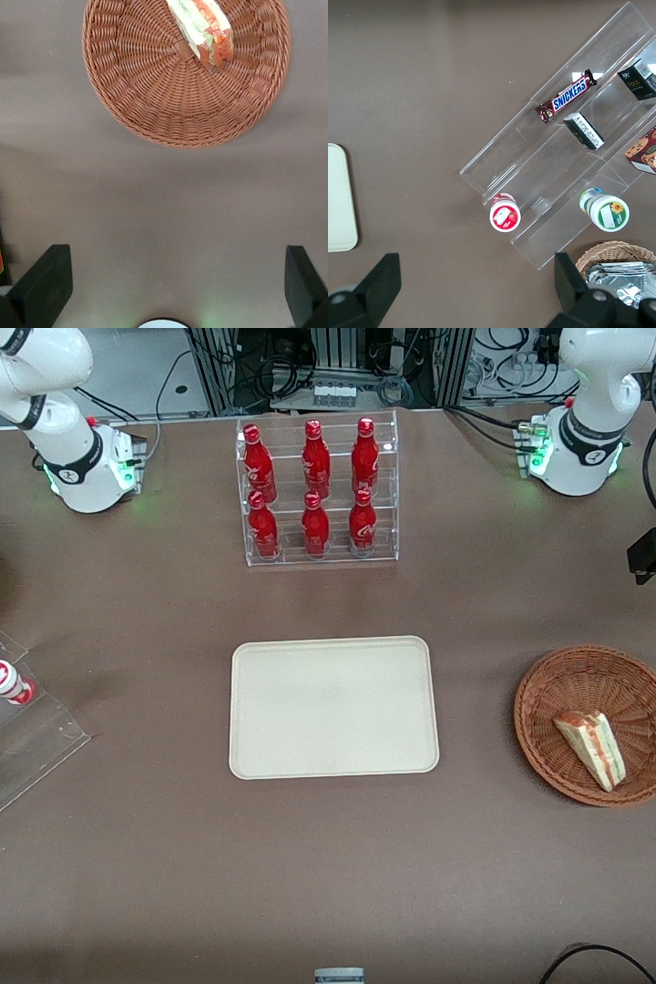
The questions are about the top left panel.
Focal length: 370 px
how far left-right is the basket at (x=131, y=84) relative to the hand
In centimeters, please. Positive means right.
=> -10.5
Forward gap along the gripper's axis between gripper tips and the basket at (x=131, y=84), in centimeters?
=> 42.2
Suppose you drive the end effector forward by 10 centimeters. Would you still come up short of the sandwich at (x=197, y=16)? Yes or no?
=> Yes.
